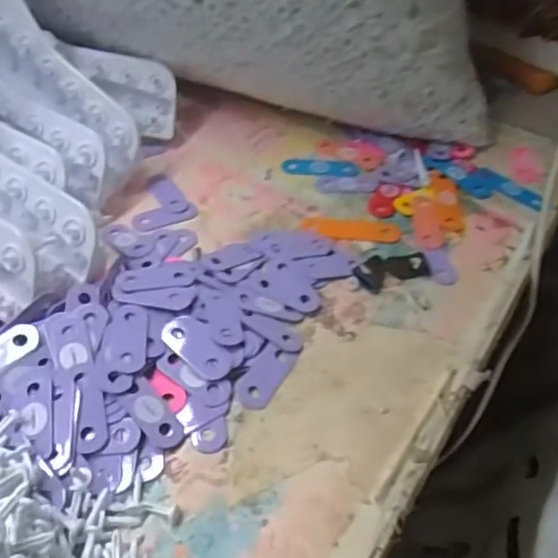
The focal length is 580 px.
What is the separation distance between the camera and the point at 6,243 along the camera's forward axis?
0.386 m

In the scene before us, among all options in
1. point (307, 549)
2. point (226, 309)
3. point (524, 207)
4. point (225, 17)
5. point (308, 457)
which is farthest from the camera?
point (524, 207)

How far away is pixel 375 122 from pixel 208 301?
27.2 cm

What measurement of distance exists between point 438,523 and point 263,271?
17.83 inches

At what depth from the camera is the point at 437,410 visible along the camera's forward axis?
1.298 feet

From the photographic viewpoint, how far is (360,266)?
47.7cm

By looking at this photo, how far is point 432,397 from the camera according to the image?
0.401 meters

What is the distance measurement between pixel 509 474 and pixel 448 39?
489 mm

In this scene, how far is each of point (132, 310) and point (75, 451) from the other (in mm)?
106

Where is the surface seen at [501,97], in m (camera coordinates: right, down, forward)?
(0.279, -0.228, 0.727)

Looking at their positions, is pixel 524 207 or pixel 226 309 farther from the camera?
pixel 524 207

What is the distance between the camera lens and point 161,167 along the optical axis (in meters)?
0.558

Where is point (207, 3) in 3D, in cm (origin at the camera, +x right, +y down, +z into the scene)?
(-6.1, -23.4, 49.1)

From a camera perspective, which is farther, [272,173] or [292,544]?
[272,173]

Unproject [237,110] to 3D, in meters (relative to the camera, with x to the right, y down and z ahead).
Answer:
(-0.046, -0.186, 0.640)

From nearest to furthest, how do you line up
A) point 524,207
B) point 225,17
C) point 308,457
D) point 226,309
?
1. point 308,457
2. point 226,309
3. point 225,17
4. point 524,207

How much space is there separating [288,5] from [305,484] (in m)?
0.377

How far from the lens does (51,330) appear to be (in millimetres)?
389

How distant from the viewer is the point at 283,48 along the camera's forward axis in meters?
0.514

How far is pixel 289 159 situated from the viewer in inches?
22.87

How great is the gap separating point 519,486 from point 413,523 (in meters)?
0.163

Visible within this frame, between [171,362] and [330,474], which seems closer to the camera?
[330,474]

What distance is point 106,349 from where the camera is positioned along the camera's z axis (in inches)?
15.29
